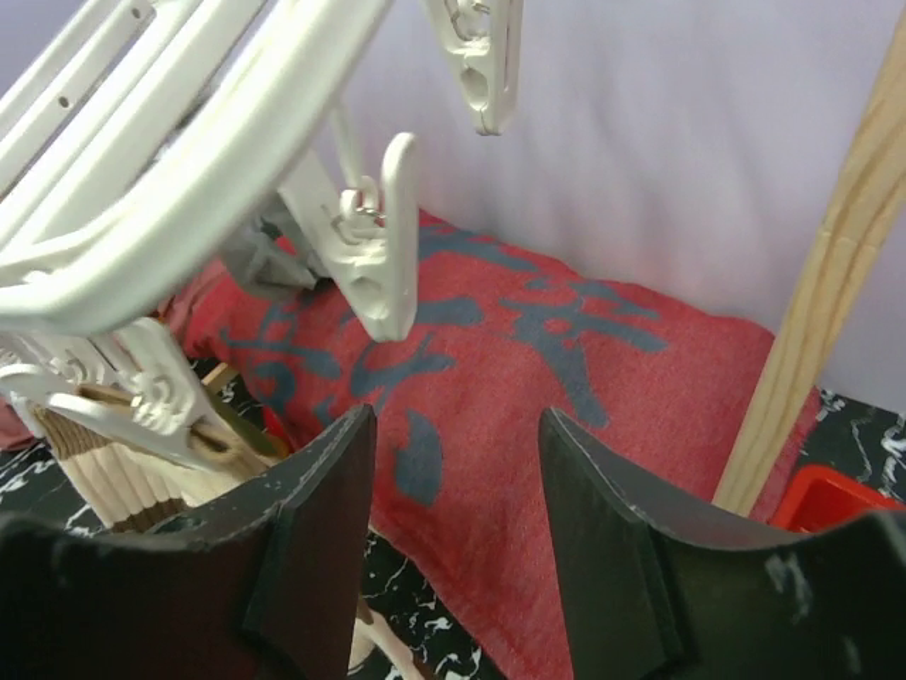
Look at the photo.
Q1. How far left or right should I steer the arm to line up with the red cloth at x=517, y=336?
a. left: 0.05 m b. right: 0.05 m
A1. b. right: 0.05 m

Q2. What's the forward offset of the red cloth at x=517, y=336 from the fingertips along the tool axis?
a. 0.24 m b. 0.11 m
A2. a. 0.24 m

